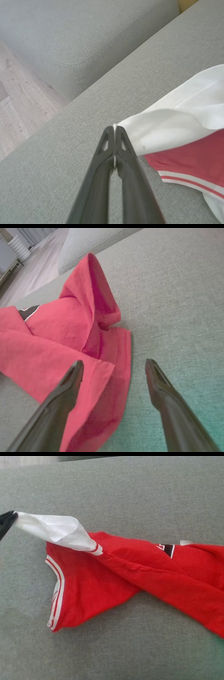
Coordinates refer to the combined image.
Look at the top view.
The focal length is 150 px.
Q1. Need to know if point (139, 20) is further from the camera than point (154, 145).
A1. Yes.

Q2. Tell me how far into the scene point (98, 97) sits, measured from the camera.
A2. 319 mm.

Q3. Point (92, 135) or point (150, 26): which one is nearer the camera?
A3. Point (92, 135).

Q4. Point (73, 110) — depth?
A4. 323 mm.

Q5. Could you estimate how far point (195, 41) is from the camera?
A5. 328 mm.

